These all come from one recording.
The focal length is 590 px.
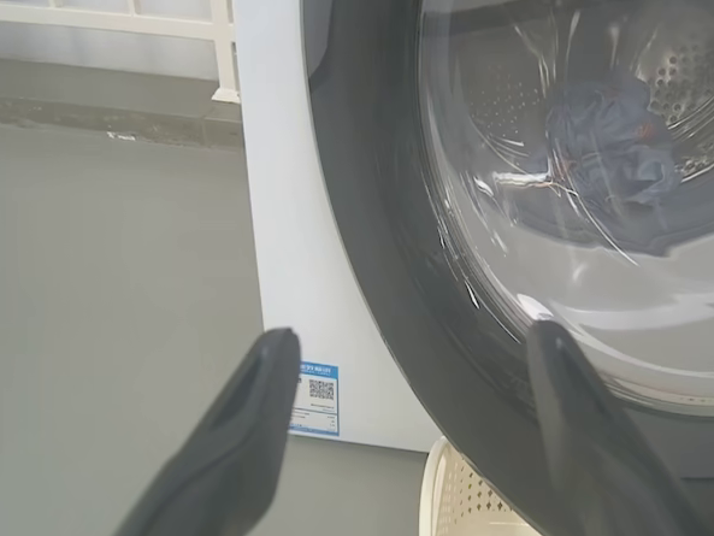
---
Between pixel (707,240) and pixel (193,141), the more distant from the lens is pixel (193,141).
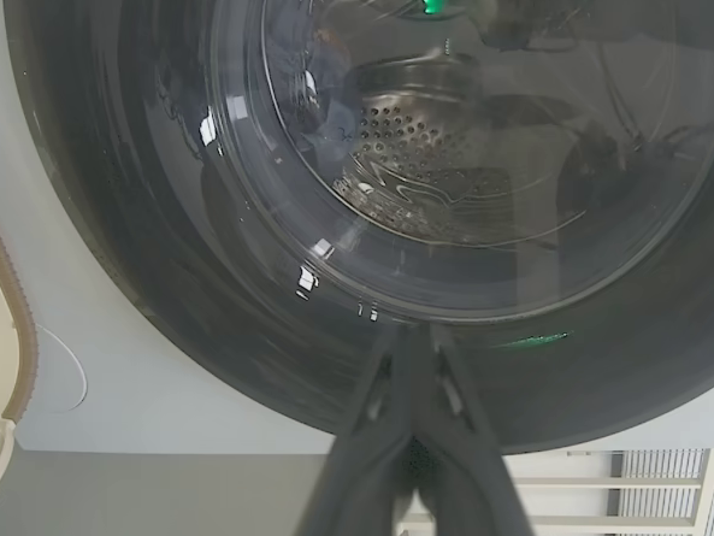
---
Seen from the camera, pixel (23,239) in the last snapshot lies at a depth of 432 mm.
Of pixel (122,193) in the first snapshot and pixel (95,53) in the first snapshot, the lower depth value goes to pixel (122,193) in the first snapshot.
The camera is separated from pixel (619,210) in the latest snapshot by 335 mm.
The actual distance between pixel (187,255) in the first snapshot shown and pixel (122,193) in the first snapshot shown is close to 248 mm.
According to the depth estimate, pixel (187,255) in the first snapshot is 961 mm from the camera.
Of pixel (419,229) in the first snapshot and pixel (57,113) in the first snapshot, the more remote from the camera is pixel (57,113) in the first snapshot.
